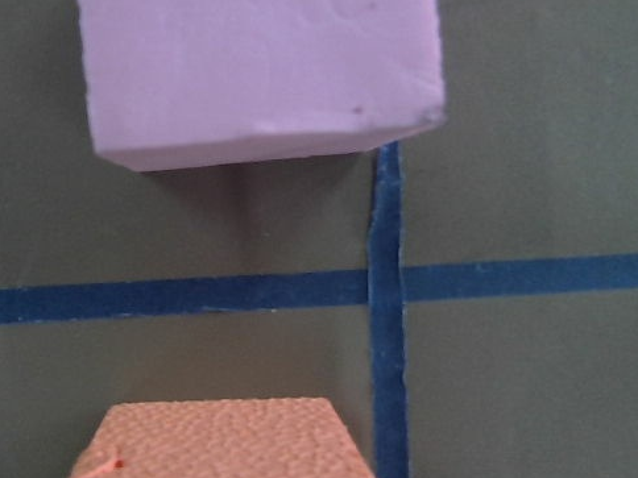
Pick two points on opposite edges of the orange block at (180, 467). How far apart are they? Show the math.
Real size ~ 5.7 cm
Edge pixels: (75, 467), (367, 467)
Size in pixels = 367 - 75 = 292 px
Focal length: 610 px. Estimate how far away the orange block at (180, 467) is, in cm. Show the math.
Distance = focal length * real size / size in pixels = 610 * 5.7 / 292 = 11.9 cm
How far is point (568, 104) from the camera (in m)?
0.167
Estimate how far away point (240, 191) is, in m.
0.165
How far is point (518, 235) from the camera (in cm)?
16.8
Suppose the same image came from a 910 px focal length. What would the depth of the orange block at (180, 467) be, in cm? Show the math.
Distance = focal length * real size / size in pixels = 910 * 5.7 / 292 = 17.8 cm
